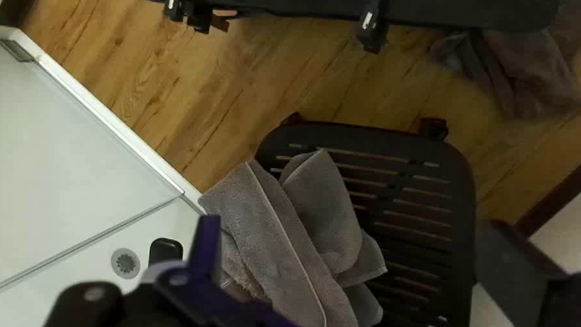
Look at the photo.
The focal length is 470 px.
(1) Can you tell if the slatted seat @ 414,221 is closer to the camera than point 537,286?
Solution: nope
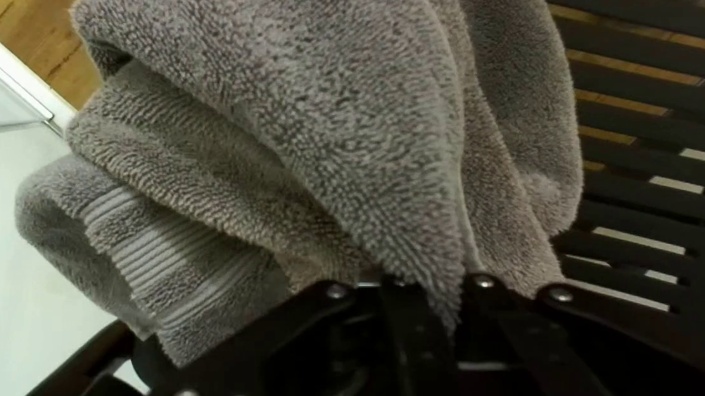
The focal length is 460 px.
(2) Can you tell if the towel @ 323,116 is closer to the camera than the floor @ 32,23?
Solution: yep
